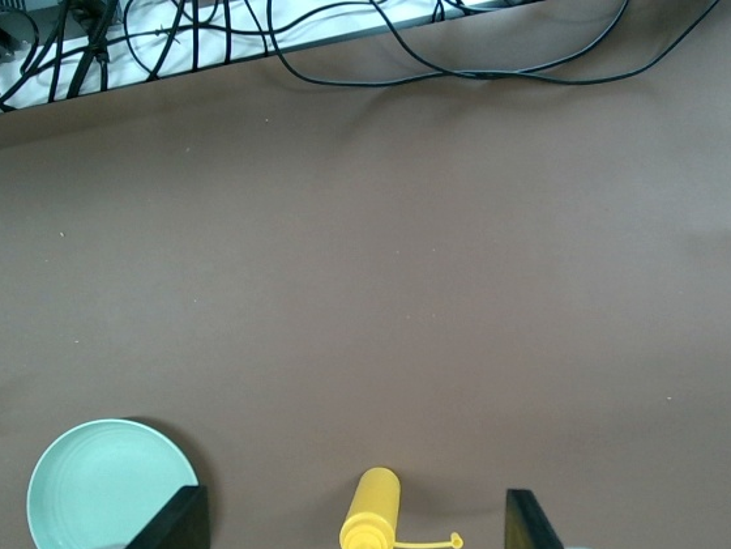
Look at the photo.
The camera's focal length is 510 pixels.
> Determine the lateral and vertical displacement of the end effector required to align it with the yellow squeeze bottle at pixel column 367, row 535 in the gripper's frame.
Left 10 millimetres and down 156 millimetres
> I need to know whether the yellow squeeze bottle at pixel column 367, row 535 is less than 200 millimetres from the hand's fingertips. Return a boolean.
False
